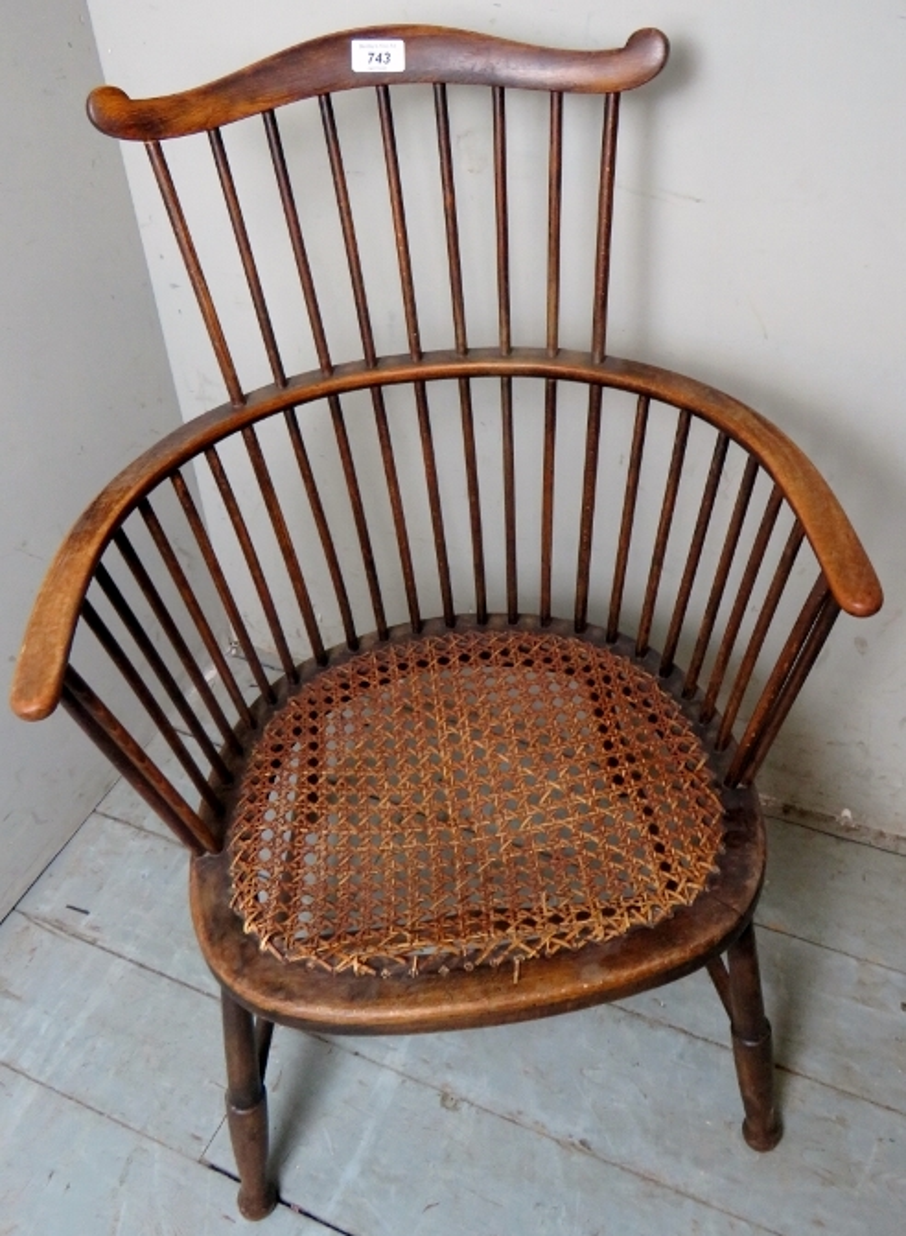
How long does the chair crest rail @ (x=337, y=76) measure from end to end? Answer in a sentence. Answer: The longest side of the chair crest rail @ (x=337, y=76) is approximately 41.0 centimeters.
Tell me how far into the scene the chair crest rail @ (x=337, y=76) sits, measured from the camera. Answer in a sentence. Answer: Judging by eye, the chair crest rail @ (x=337, y=76) is 103.1 centimeters from the camera.
